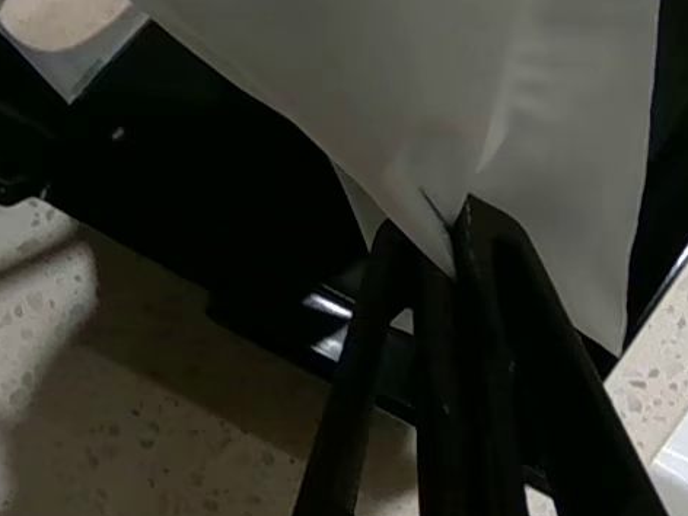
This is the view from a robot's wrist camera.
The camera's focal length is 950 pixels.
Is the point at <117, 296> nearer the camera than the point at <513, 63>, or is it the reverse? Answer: the point at <513, 63>
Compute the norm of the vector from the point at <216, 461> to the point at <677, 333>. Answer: 5.1 in
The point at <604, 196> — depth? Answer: 5.5 in
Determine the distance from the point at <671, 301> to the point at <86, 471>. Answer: 6.5 in
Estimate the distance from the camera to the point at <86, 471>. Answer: 10.0 in
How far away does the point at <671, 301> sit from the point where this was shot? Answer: 10.1 in
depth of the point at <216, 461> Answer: 10.0 in
